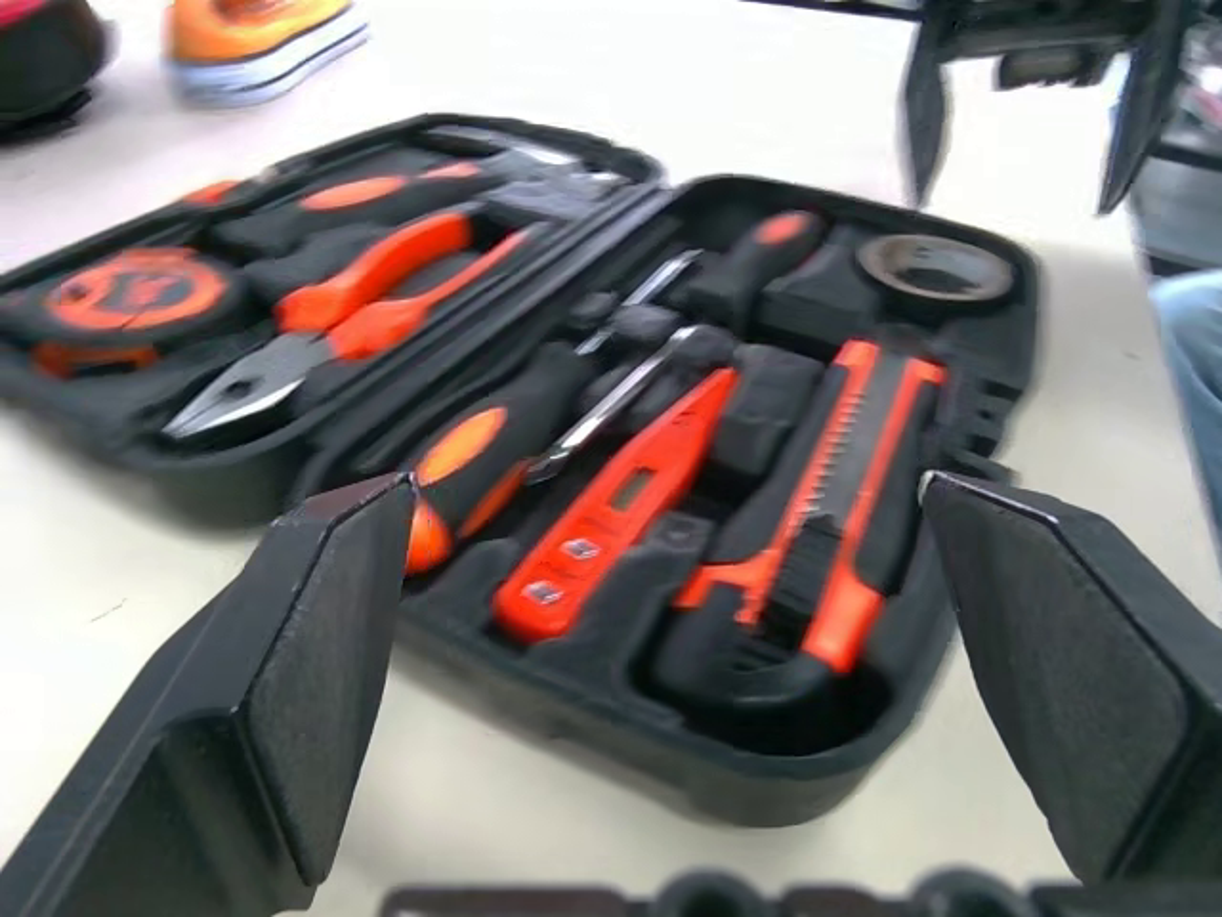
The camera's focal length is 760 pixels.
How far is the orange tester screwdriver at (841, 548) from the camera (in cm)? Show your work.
Actual size ≈ 3.7 cm
Endpoints: (748, 501), (896, 577)
Size in the image = √((896 − 748)² + (577 − 501)²) = 166 px
Distance = focal length × actual size / size in the image = 760 × 3.7 / 166 = 16.9 cm
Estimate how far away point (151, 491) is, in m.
0.21
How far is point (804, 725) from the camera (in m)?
0.14
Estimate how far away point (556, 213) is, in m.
0.28
